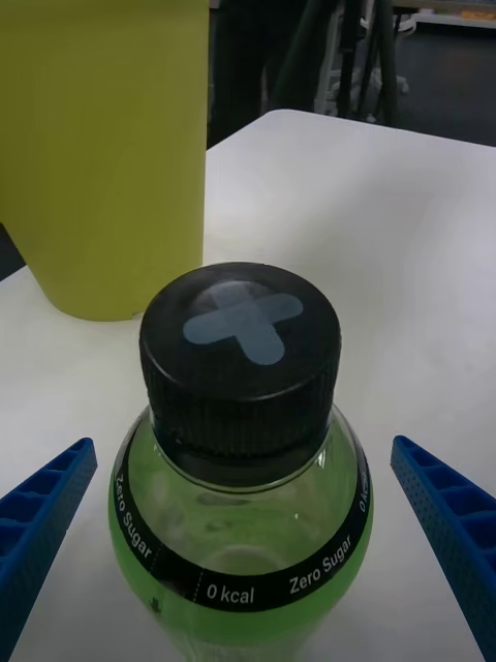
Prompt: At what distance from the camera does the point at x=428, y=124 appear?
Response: About 2.84 m.

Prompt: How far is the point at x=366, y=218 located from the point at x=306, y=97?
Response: Around 1.50 m.

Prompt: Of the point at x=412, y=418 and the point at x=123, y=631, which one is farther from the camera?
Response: The point at x=412, y=418 is deeper.

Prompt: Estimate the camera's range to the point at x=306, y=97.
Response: Roughly 1.71 m.

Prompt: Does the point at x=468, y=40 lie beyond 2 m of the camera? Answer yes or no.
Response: Yes

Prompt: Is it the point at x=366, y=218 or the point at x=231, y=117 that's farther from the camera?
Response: the point at x=231, y=117

